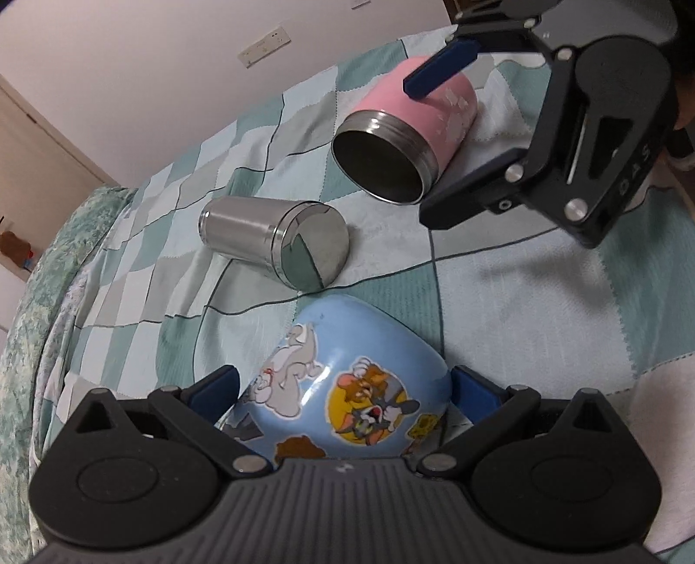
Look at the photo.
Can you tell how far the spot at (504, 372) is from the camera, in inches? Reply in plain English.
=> The z-distance from the camera to the spot at (504, 372) is 5.5 in.
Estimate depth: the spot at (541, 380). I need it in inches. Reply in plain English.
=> The distance from the camera to the spot at (541, 380) is 5.0 in.
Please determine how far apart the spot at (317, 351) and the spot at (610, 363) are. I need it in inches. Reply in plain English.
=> The real-world distance between the spot at (317, 351) and the spot at (610, 363) is approximately 5.2 in.
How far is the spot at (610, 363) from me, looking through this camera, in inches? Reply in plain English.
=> The camera sees the spot at (610, 363) at a depth of 4.3 in.
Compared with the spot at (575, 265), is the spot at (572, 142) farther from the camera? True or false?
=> False.
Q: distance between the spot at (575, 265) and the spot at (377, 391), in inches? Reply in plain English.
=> Taking depth into account, the spot at (575, 265) and the spot at (377, 391) are 5.1 in apart.
